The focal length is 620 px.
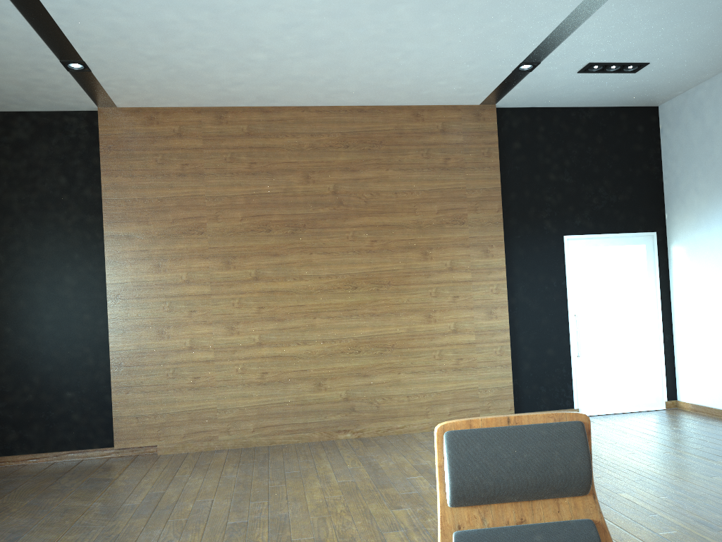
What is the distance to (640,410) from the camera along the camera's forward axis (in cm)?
756

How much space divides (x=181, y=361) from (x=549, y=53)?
4.82m

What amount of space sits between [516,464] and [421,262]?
566 cm

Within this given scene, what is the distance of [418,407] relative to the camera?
706 cm

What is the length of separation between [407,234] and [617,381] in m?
3.13

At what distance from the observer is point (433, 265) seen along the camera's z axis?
7126mm

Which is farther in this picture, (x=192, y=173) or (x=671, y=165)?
(x=671, y=165)

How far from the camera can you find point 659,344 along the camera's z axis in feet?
25.0

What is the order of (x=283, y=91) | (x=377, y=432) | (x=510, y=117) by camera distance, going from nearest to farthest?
(x=283, y=91)
(x=377, y=432)
(x=510, y=117)

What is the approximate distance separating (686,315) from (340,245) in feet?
13.7

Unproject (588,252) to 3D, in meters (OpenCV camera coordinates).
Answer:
(2.75, -0.57, 7.54)

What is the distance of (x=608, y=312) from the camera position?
756 cm

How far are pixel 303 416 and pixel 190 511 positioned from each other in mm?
2366

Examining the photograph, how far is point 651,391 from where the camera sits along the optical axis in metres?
7.62

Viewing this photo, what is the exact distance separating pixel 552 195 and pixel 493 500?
6.50 m

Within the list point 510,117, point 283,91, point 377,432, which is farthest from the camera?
point 510,117

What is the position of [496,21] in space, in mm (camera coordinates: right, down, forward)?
(1110, -2287, 5135)

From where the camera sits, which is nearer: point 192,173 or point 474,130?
point 192,173

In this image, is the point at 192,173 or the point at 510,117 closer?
the point at 192,173

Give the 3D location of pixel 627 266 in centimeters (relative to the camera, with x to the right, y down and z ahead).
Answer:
(324, -41, 761)

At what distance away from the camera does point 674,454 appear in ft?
17.9

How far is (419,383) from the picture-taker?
23.2 feet

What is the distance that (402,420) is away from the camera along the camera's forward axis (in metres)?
7.03
